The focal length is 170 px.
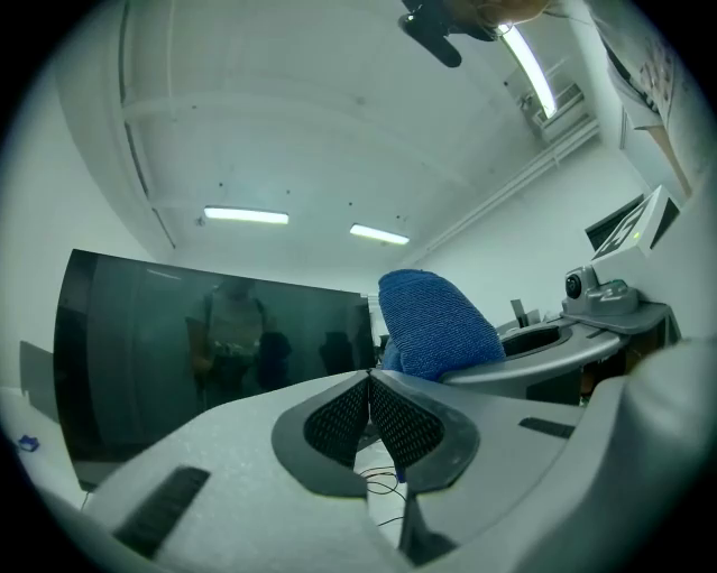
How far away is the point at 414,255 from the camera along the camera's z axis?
12.403ft

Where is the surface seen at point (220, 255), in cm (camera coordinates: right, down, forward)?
(-273.9, -62.3, 282.1)

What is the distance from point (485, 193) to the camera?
8.624 ft

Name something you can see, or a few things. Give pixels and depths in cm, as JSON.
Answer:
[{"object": "cloth", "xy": [438, 326], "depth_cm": 9.5}]

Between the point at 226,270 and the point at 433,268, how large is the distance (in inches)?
171.03

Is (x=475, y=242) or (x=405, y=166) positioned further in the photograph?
(x=475, y=242)

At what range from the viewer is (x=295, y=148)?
1.747 metres

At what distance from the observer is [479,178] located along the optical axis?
7.567ft

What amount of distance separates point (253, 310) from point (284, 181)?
2.657 meters

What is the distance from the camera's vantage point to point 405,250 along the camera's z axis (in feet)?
14.026

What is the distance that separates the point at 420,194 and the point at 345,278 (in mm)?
2330

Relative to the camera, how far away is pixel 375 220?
3253 mm

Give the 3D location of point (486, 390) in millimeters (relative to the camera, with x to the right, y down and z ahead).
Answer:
(65, 54, 66)

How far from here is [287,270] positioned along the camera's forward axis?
335.5cm

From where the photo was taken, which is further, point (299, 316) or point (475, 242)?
point (475, 242)

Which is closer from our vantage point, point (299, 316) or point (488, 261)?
point (299, 316)

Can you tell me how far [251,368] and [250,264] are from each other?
3.496 metres

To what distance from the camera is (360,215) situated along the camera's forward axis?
10.145ft
